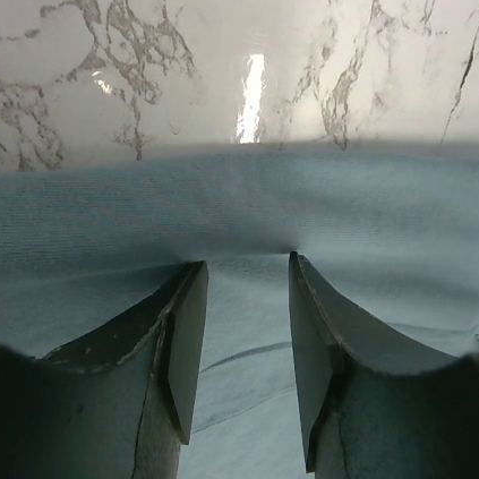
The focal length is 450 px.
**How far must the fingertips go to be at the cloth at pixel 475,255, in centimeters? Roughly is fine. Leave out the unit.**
17

